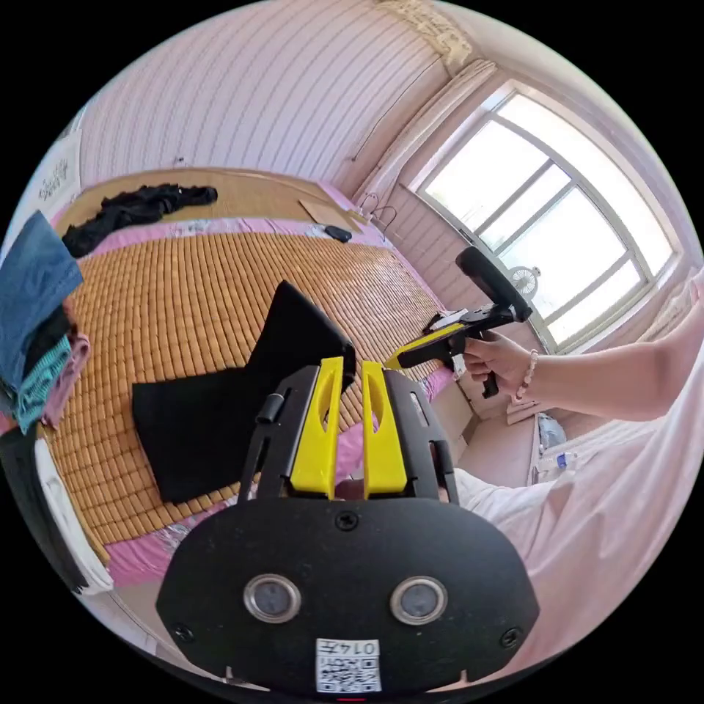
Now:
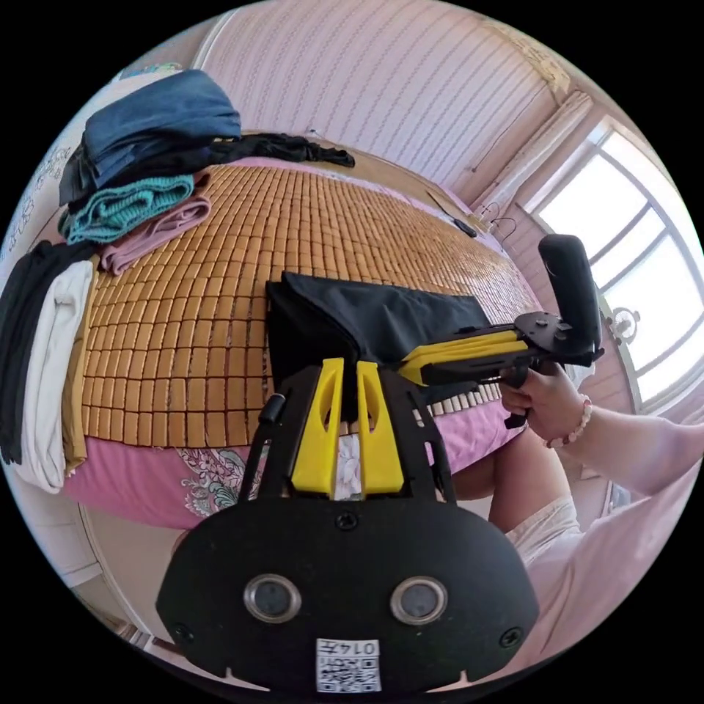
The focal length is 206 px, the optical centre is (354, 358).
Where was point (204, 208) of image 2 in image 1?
[85, 346]
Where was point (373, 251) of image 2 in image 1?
[224, 327]
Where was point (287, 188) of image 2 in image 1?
[144, 275]
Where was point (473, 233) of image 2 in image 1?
[346, 236]
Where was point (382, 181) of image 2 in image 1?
[245, 210]
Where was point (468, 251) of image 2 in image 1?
[335, 266]
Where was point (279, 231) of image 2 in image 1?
[143, 343]
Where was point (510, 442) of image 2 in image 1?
hidden
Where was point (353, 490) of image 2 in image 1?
hidden
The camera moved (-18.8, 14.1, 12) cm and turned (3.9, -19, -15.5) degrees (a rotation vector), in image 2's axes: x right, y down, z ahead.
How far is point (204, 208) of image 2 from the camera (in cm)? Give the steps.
Match in image 1: (85, 346)
Lens distortion: too large to triangulate
Estimated depth ≈ 28.9 cm
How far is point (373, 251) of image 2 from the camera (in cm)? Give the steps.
Match in image 1: (224, 327)
Lens distortion: too large to triangulate
Estimated depth ≈ 45.5 cm
